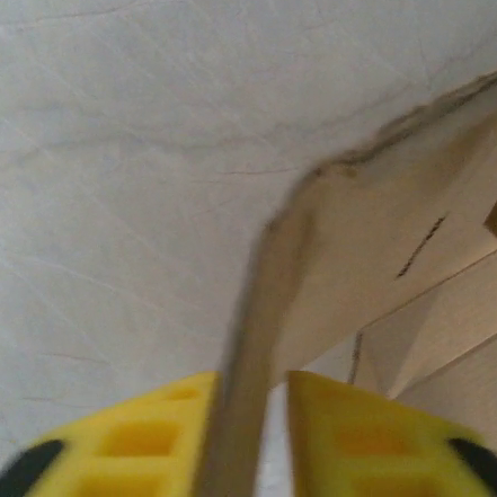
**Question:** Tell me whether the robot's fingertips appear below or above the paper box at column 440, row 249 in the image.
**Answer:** below

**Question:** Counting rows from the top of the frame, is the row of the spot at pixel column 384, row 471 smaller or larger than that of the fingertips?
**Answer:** larger

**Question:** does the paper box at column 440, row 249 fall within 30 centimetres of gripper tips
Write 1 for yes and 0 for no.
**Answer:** 1

